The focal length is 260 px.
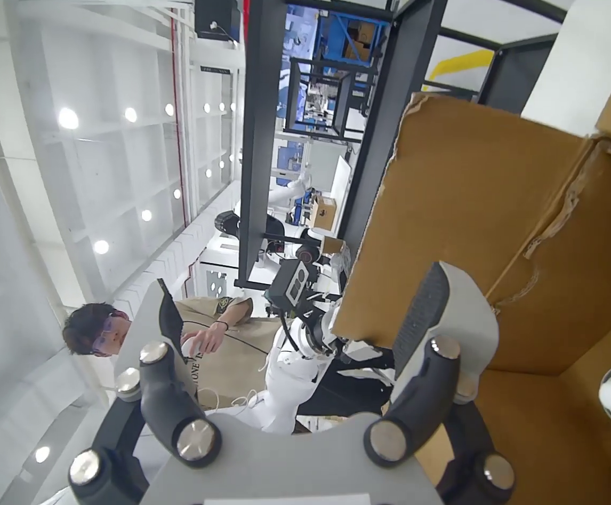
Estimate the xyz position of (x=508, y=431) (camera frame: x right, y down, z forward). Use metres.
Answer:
(0.176, 0.156, 0.215)

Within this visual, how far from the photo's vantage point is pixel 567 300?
8.48 inches

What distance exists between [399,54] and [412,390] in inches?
30.59

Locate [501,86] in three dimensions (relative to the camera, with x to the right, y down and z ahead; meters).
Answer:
(0.582, -0.491, 0.728)

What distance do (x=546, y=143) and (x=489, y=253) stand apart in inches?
3.38

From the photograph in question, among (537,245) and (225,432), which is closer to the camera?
(225,432)

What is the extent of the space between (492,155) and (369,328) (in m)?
0.176

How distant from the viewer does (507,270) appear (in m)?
0.206

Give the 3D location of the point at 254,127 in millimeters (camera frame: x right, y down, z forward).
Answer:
(-118, -274, 572)

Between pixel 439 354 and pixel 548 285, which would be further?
pixel 548 285

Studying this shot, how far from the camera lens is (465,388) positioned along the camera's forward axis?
7.6 cm

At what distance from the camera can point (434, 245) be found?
0.672 feet

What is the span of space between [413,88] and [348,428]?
0.615m

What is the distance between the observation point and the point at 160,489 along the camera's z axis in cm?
5.1

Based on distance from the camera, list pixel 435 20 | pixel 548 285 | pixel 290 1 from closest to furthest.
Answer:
pixel 548 285
pixel 435 20
pixel 290 1

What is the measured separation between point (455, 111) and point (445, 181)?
0.046 metres

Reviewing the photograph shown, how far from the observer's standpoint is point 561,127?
323mm

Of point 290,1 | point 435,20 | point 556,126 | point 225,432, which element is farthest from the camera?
point 290,1

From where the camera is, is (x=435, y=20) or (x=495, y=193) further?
(x=435, y=20)

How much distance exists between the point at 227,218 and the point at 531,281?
5.185 feet

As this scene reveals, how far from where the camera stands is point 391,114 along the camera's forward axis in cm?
59.0

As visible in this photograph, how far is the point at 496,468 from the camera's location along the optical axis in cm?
6.4

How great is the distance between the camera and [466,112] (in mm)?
162
